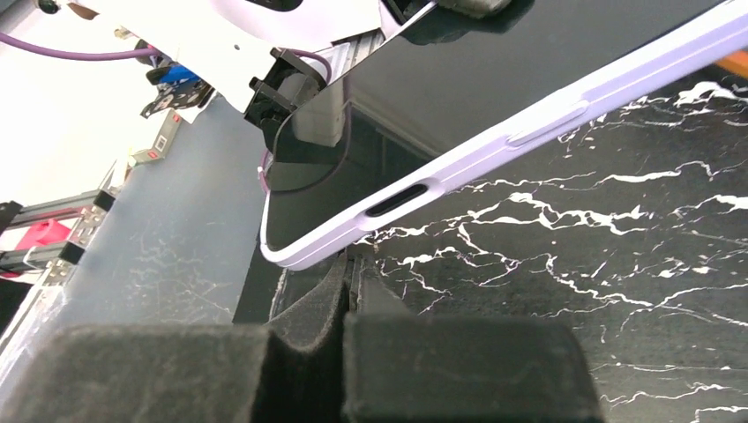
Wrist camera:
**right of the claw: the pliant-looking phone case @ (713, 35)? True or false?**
True

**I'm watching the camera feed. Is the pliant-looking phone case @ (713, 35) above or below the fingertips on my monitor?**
Above

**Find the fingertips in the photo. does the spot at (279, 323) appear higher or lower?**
Lower

